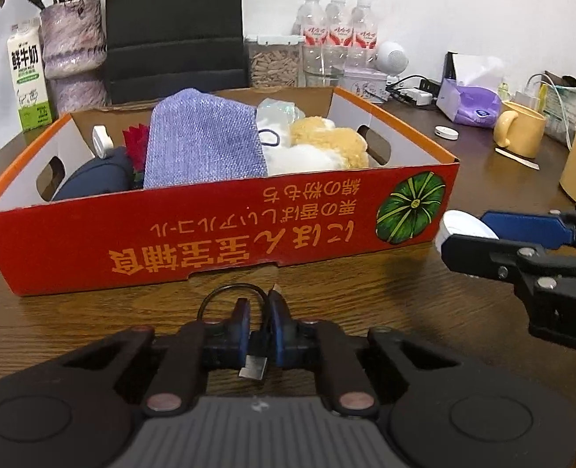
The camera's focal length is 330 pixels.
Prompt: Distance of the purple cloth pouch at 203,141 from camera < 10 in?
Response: Yes.

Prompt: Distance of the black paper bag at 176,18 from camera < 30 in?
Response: Yes.

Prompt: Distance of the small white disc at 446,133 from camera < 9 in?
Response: No.

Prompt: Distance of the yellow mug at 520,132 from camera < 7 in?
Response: No.

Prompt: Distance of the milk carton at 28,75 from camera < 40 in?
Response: Yes.

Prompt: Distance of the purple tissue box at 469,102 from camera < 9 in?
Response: No.

